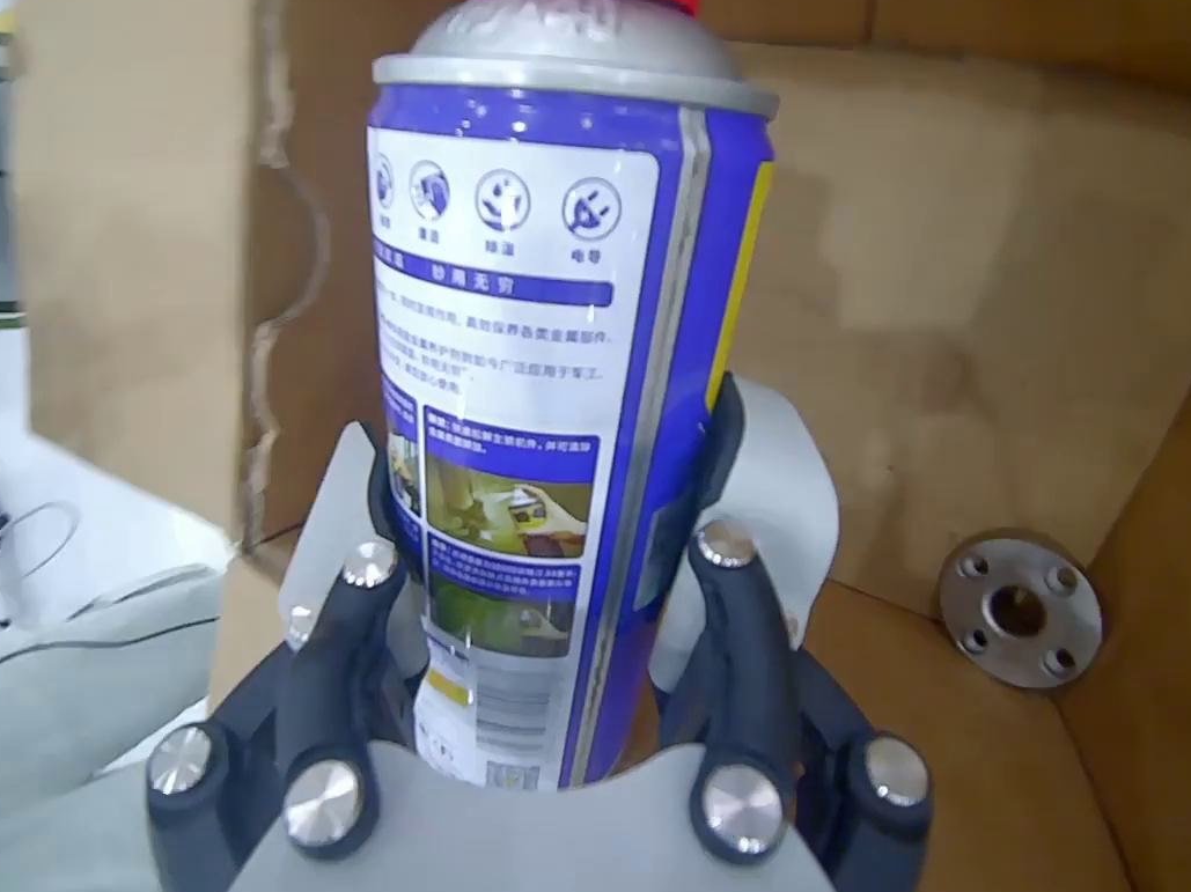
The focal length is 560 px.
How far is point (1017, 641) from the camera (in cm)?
20.2
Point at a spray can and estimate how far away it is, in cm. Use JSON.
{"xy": [572, 152], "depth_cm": 6.6}
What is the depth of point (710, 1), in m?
0.20
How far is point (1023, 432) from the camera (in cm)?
21.1
